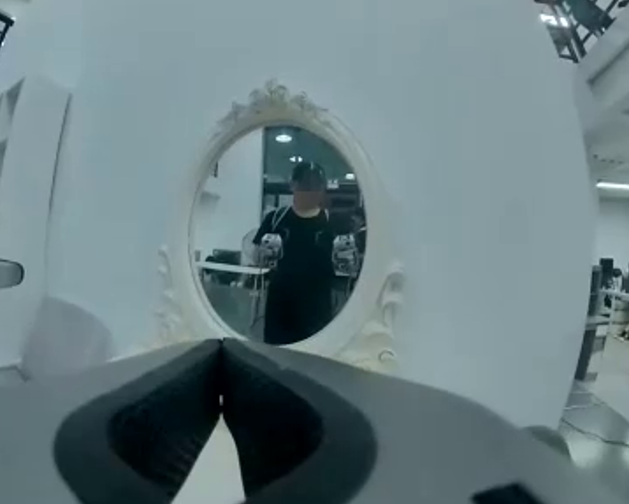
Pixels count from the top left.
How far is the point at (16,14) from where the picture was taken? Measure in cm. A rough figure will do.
roughly 102 cm
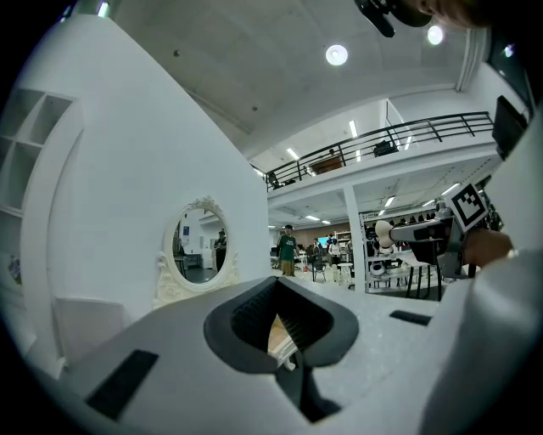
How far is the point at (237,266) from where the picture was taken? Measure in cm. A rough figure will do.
roughly 109 cm
